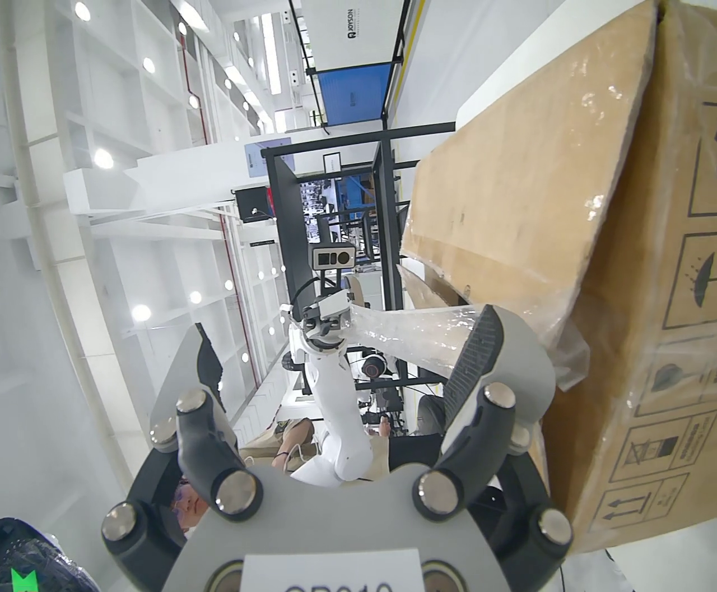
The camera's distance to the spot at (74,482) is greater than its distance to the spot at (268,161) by 1.641 m.
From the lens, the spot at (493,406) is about 0.068 m away.
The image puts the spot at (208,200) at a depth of 3.131 m.
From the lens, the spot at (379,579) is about 0.044 m away.
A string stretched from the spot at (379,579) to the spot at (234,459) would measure 0.042 m.
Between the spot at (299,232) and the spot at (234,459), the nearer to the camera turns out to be the spot at (234,459).
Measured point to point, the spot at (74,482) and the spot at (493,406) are 3.988 m apart.
